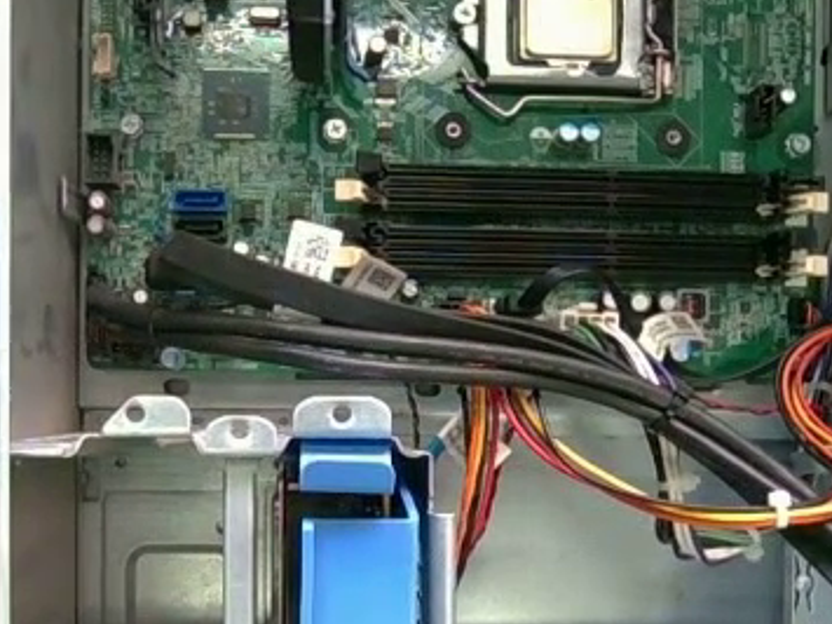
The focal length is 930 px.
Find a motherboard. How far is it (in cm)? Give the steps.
Pixel: (439, 78)
Edges: (85, 113), (814, 113)
Apparent size = 814 − 85 = 729 px
Physical size ≈ 24.6 cm
Distance = focal length × physical size / apparent size = 930 × 24.6 / 729 = 31.4 cm
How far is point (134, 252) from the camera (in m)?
0.30
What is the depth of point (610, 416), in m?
0.33
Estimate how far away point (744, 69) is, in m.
0.32
